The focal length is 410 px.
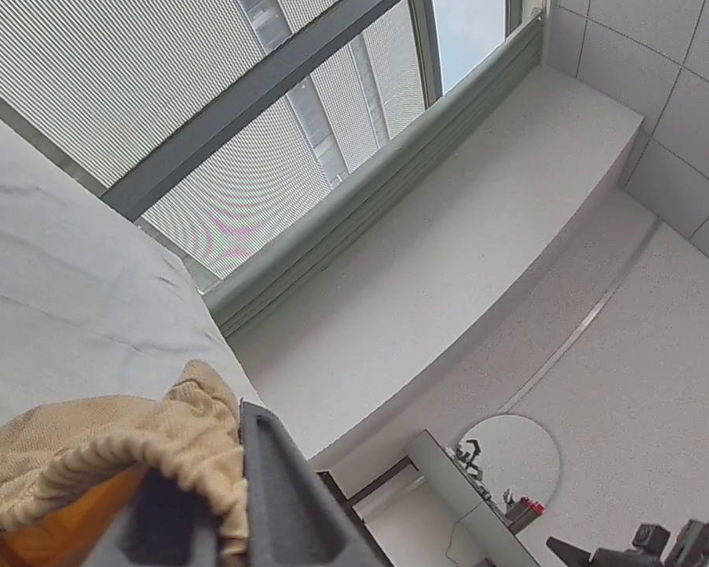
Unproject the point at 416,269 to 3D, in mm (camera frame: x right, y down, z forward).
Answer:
(338, -70, 2288)

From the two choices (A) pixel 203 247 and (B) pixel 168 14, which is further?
(A) pixel 203 247

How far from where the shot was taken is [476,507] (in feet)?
6.993

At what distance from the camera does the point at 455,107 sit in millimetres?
2165

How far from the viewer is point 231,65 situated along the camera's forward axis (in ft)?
4.302

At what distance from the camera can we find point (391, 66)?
1.826 meters

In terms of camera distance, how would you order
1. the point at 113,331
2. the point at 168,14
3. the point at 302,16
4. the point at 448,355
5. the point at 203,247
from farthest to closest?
the point at 448,355, the point at 203,247, the point at 302,16, the point at 168,14, the point at 113,331

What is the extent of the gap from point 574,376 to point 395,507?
1389 millimetres

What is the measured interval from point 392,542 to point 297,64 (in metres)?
2.777

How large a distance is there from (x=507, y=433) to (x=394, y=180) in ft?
5.877

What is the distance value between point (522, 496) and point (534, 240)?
1.622 m

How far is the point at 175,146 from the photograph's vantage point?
1.338 meters

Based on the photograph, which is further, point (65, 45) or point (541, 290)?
point (541, 290)

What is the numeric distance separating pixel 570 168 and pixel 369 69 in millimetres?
1389

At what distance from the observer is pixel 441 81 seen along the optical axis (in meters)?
2.238

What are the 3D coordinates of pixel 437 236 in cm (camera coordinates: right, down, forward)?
(46.8, -25.3, 233.1)

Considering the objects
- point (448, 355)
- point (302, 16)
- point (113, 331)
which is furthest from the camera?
point (448, 355)

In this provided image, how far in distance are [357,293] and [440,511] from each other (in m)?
1.523

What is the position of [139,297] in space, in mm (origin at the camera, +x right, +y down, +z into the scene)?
(-530, 50, 933)

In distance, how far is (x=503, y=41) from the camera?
2.410 metres

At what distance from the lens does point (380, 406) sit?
82.92 inches

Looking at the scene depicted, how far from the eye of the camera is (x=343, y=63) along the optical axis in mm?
1578

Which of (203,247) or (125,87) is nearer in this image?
(125,87)
